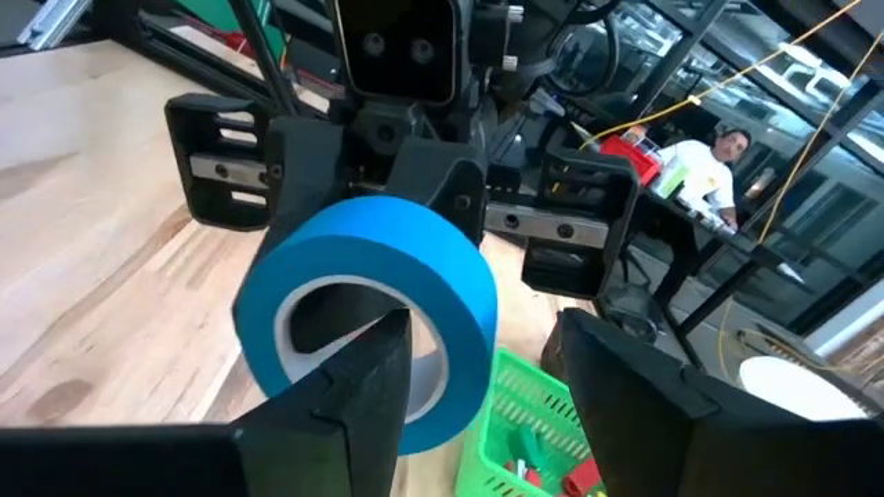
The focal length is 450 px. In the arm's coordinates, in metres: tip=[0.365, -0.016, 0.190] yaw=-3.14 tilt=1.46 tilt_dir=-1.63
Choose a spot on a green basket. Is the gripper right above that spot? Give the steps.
Green basket: pixel (529, 398)
Going straight down, the gripper lands: below the picture
Offset right in the picture ≈ 0.147 m
Offset up in the picture ≈ 0.180 m
Picture right, in the arm's axes = (cos(yaw), sin(yaw)) = (cos(-3.14), sin(-3.14)) = (-1.000, -0.002)
Picture up, in the arm's axes = (-sin(yaw), cos(yaw)) = (0.002, -1.000)
Move = offset right × picture right + offset up × picture up = 0.147 × (-1.000, -0.002) + 0.180 × (0.002, -1.000) = (-0.147, -0.180) m
New position = tip + move = (0.365, -0.016) + (-0.147, -0.180) = (0.218, -0.196) m
Length of the move = √((-0.147)² + (-0.180)²) = 0.232 m
Lined up (within 0.02 m)? 0.232 ≥ 0.02, so no
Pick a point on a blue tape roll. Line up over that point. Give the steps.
Blue tape roll: pixel (379, 243)
Going straight down, the gripper lands: below the picture
Offset right in the picture ≈ -0.035 m
Offset up in the picture ≈ -0.010 m (measured in the arm's xy plane; from this camera angle, the point appears above the landing spot)
Picture right, in the arm's axes = (cos(yaw), sin(yaw)) = (cos(-3.14), sin(-3.14)) = (-1.000, -0.002)
Picture up, in the arm's axes = (-sin(yaw), cos(yaw)) = (0.002, -1.000)
Move = offset right × picture right + offset up × picture up = -0.035 × (-1.000, -0.002) + (-0.010) × (0.002, -1.000) = (0.035, 0.010) m
New position = tip + move = (0.365, -0.016) + (0.035, 0.010) = (0.400, -0.006) m
Length of the move = √(0.035² + 0.010²) = 0.036 m
Lined up before the move (within 0.02 m)? 0.036 ≥ 0.02, so no
